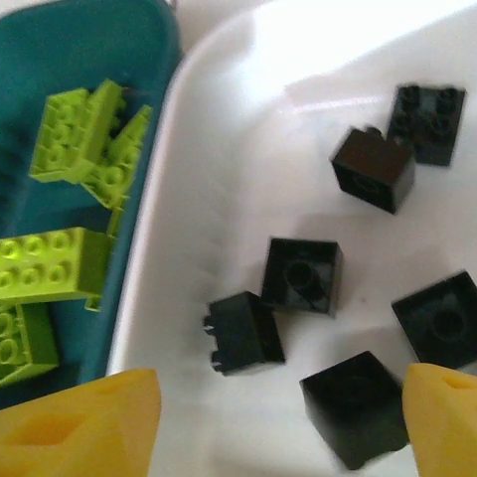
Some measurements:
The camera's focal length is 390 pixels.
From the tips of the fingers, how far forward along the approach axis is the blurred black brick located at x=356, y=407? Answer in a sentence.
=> In the pointing direction, the distance still to close between the jaws and the blurred black brick located at x=356, y=407 is 3cm.
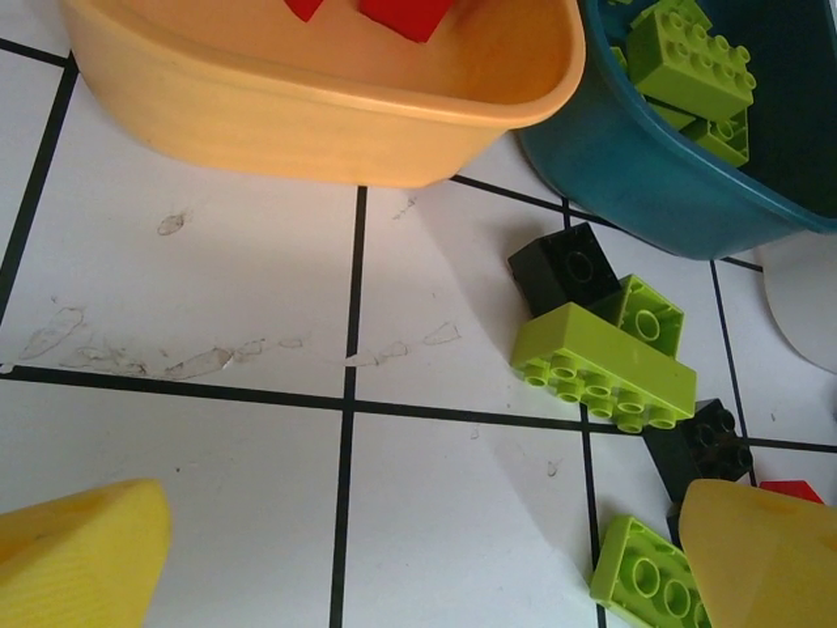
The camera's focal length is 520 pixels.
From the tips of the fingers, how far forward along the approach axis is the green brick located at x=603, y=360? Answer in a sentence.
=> In the pointing direction, the distance still to close between the jaws and the green brick located at x=603, y=360 is 9cm.
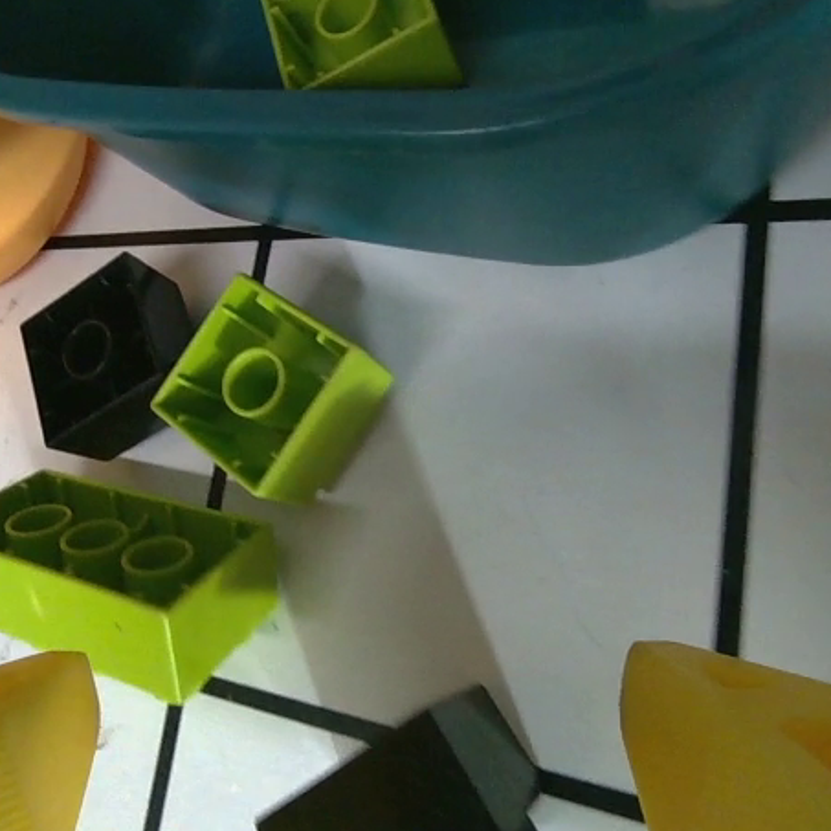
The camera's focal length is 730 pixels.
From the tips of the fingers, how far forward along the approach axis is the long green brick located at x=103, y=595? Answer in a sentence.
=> In the pointing direction, the distance still to close between the jaws and the long green brick located at x=103, y=595 is 3cm.
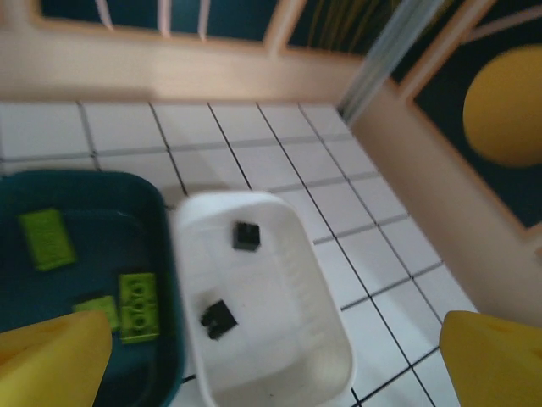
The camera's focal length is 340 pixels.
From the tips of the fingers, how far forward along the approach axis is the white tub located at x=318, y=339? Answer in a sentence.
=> In the pointing direction, the distance still to close between the jaws and the white tub located at x=318, y=339 is 21cm.
